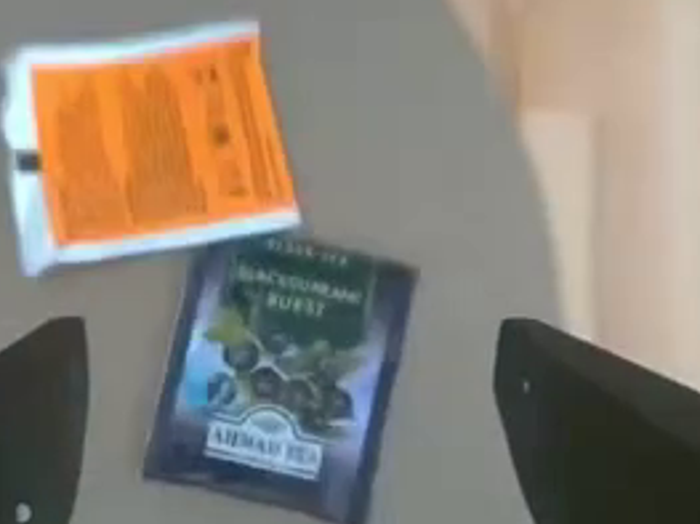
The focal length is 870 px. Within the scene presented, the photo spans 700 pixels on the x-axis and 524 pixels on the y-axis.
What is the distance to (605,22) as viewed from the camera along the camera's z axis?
279mm

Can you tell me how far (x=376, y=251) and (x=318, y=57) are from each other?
62 millimetres

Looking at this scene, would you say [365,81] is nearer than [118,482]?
No

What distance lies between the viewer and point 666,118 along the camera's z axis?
0.28 metres

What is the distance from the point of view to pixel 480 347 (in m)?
0.26

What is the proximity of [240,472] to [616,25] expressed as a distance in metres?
0.18

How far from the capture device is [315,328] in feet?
0.82

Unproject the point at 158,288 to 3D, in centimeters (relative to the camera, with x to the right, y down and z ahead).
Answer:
(-5.7, 0.8, 24.9)

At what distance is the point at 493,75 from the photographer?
10.69 inches

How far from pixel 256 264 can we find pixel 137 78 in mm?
67

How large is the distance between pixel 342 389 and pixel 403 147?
74 mm

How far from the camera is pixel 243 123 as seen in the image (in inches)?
9.98

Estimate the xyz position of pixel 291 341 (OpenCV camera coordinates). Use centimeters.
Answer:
(-1.8, 2.3, 24.9)

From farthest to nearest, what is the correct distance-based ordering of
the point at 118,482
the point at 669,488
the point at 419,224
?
the point at 419,224
the point at 118,482
the point at 669,488

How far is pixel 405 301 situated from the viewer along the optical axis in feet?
0.84

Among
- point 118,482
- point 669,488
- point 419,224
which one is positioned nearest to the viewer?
point 669,488

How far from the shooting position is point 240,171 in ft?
0.82

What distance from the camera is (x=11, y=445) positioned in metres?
0.07

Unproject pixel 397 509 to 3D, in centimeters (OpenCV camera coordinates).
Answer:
(1.2, 6.9, 25.2)

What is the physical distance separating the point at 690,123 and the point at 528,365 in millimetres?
202

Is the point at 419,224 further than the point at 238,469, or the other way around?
the point at 419,224

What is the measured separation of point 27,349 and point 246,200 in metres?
0.16

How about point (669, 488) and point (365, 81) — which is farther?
point (365, 81)
